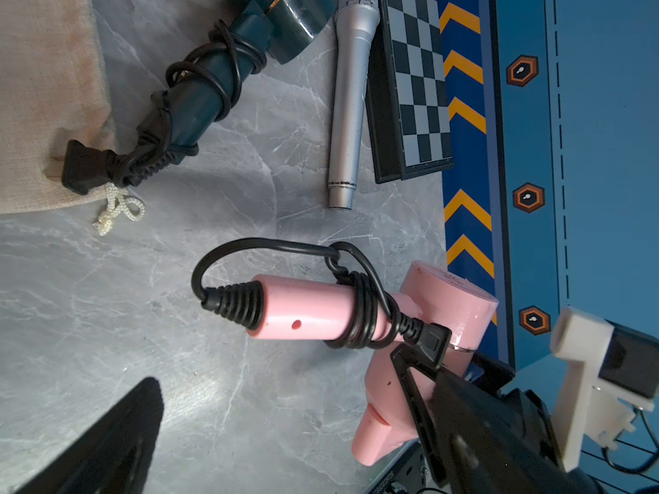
Operator: How far are the gripper fingertips from the pink hair dryer @ x=305, y=308 (cm)? Leave out the unit.
Robot: 6.9
